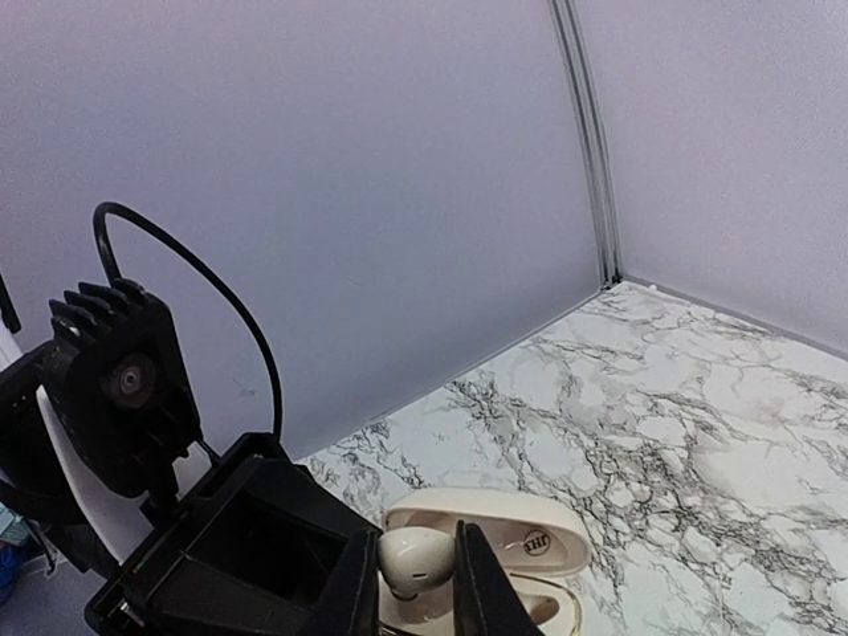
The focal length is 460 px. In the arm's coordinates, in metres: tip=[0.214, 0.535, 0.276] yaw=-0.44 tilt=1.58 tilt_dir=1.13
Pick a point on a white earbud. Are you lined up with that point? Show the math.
White earbud: pixel (414, 555)
Spot straight below the gripper: (418, 546)
Error right in the picture ~ 0.001 m
Error up in the picture ~ -0.007 m
Picture right, in the arm's axes = (cos(yaw), sin(yaw)) = (cos(-0.44), sin(-0.44)) = (0.905, -0.426)
Picture up, in the arm's axes = (-sin(yaw), cos(yaw)) = (0.426, 0.905)
Move = error right * picture right + error up * picture up = 0.001 * (0.905, -0.426) + (-0.007) * (0.426, 0.905) = (-0.002, -0.007) m
Target = tip + move = (0.214, 0.535) + (-0.002, -0.007) = (0.212, 0.528) m
Distance to move = sqrt((-0.002)**2 + (-0.007)**2) = 0.007 m
Lined up (within 0.02 m)? 0.007 < 0.02, so yes
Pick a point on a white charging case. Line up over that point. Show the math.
White charging case: pixel (537, 537)
Spot straight below the gripper: (418, 546)
Error right in the picture ~ 0.027 m
Error up in the picture ~ 0.002 m
Picture right, in the arm's axes = (cos(yaw), sin(yaw)) = (cos(-0.44), sin(-0.44)) = (0.905, -0.426)
Picture up, in the arm's axes = (-sin(yaw), cos(yaw)) = (0.426, 0.905)
Move = error right * picture right + error up * picture up = 0.027 * (0.905, -0.426) + 0.002 * (0.426, 0.905) = (0.025, -0.010) m
Target = tip + move = (0.214, 0.535) + (0.025, -0.010) = (0.239, 0.525) m
Distance to move = sqrt(0.025**2 + (-0.010)**2) = 0.027 m
Lined up already (within 0.02 m)? 0.027 >= 0.02, so no
